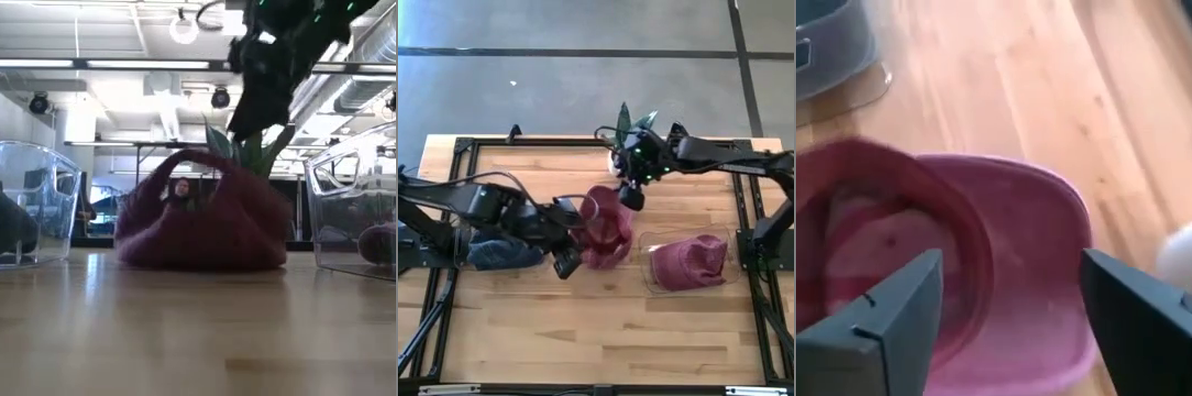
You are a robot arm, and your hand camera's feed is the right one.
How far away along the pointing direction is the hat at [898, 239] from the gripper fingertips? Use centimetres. 15.2 centimetres
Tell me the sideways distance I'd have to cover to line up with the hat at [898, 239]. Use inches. Left by 2.9 inches
